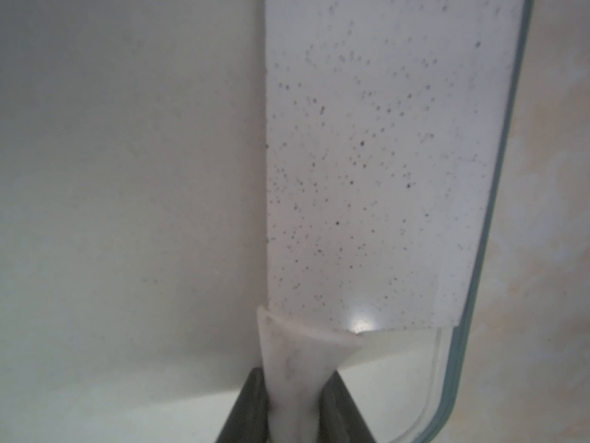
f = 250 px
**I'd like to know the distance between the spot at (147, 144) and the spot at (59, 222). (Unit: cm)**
3.2 cm

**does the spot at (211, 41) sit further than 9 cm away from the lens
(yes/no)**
no

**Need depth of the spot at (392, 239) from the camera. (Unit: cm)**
8.1 cm

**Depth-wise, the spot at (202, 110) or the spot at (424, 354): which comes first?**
the spot at (202, 110)

